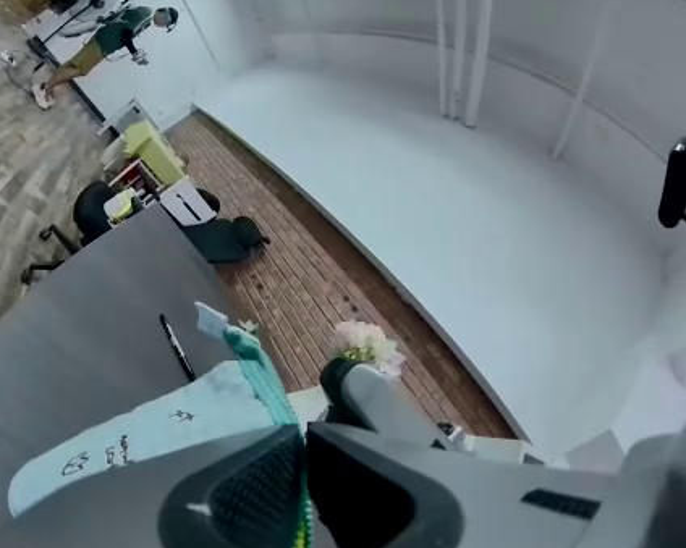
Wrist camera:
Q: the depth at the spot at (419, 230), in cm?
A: Roughly 130 cm.
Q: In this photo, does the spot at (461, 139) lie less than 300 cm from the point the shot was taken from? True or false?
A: True
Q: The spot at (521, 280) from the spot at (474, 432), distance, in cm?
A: approx 73 cm
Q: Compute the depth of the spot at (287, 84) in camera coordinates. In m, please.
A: Somewhere near 2.71 m.
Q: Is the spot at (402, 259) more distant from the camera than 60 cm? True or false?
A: True
